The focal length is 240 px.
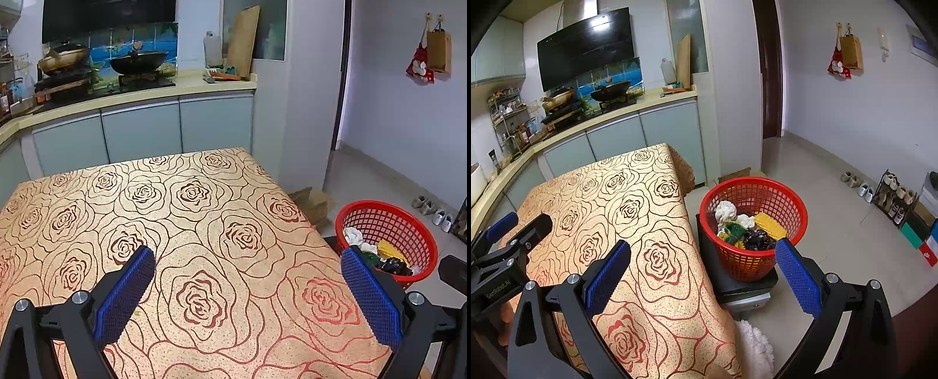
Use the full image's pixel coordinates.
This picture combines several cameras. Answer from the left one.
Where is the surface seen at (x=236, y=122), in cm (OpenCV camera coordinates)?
(1.3, -33.7, 116.1)

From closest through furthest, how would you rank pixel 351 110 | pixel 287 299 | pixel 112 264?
pixel 287 299
pixel 112 264
pixel 351 110

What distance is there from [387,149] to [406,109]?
43.0cm

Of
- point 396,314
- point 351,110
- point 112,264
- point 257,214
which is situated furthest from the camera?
point 351,110

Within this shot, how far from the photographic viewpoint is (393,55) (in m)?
1.440

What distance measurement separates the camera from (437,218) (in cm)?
124.9

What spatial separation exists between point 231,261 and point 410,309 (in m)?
0.257

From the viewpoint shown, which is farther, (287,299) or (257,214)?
(257,214)

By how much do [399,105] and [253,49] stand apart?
1.452 metres

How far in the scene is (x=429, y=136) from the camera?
1394 mm

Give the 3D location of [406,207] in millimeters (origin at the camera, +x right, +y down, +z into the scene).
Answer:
(1329, 147, 1469)

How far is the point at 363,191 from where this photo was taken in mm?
1673

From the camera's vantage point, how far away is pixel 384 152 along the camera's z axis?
1.874 metres

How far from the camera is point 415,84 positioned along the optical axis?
53.80 inches

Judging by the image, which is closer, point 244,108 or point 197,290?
point 197,290

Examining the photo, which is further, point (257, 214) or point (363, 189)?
point (363, 189)

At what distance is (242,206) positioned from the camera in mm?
401

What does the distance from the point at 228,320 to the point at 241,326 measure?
1.5 centimetres

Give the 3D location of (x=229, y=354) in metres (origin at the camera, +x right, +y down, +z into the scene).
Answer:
(-0.007, 0.162, 0.193)

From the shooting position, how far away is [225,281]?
27.3 centimetres

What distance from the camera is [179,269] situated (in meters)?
0.286

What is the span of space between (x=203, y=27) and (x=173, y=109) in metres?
0.774

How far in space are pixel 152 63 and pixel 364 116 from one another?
194.7cm
